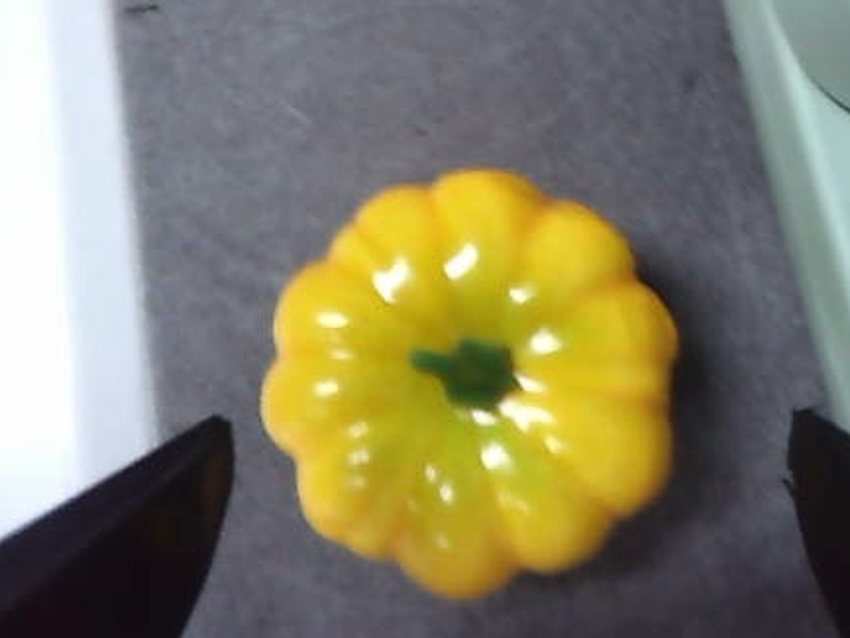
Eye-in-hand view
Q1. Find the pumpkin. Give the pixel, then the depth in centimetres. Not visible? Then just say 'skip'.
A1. (x=470, y=381), 15.6cm

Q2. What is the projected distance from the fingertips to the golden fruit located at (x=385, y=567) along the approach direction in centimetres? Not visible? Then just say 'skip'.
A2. skip

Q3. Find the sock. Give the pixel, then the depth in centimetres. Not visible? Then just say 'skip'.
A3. skip

